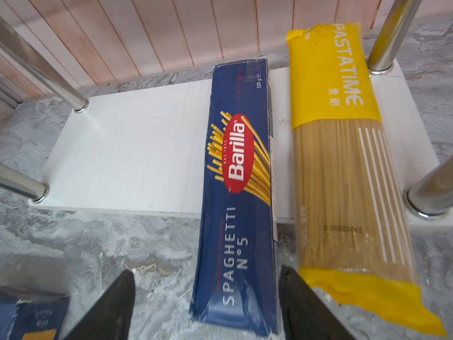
Let me know the depth of the dark blue Barilla box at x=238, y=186.
Answer:
20.3 centimetres
Where does the dark blue Barilla box sit laterally compared with the fingertips?
Answer:
2.9 centimetres right
Would the yellow PASTATIME bag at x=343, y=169 remain out ahead of the end effector after it moves 7 centimetres forward? Return a boolean.
Answer:
true
The gripper needs to line up with the yellow PASTATIME bag; what side-to-side move does that take?
Answer:
12.2 centimetres right
